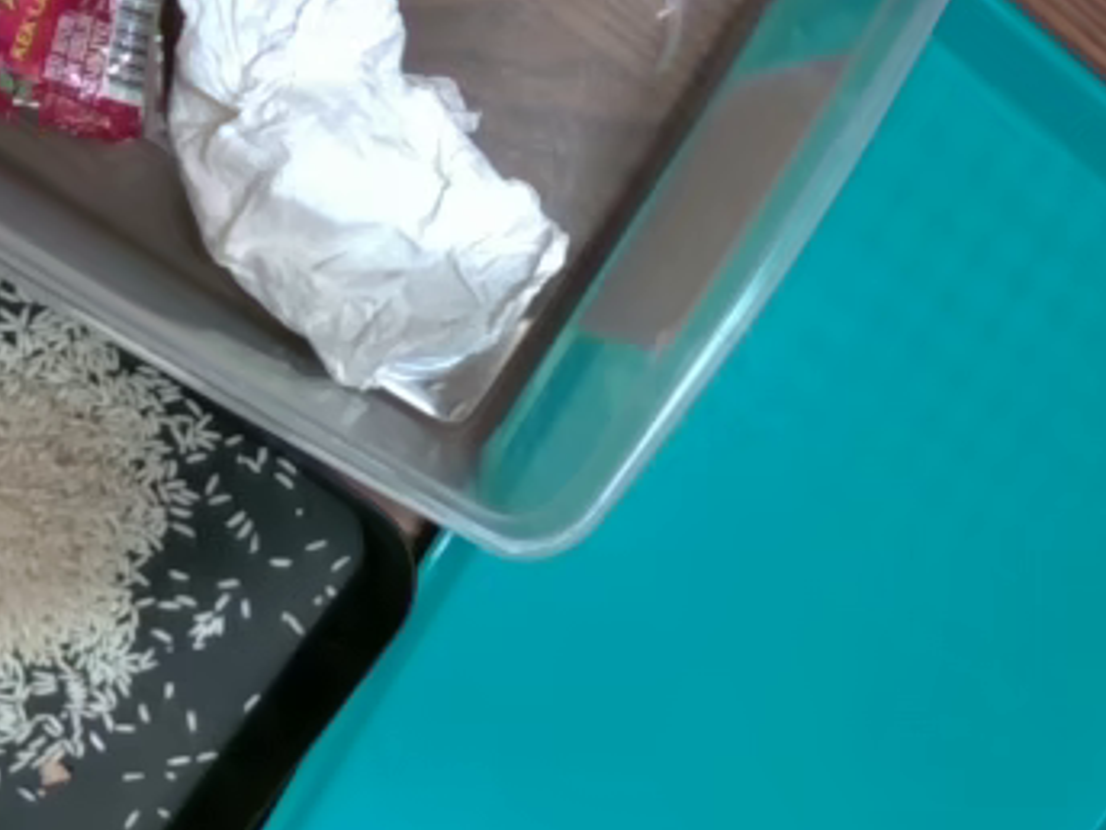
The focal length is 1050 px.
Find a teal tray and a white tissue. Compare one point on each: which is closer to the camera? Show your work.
Teal tray: at (953, 593), depth: about 36.4 cm
White tissue: at (380, 239), depth: about 25.7 cm
Depths: 25.7 < 36.4
Answer: white tissue
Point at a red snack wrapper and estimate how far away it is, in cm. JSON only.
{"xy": [33, 17], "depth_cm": 25.8}
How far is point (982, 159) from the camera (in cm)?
32.9
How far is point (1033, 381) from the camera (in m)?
0.351
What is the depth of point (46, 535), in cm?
30.3
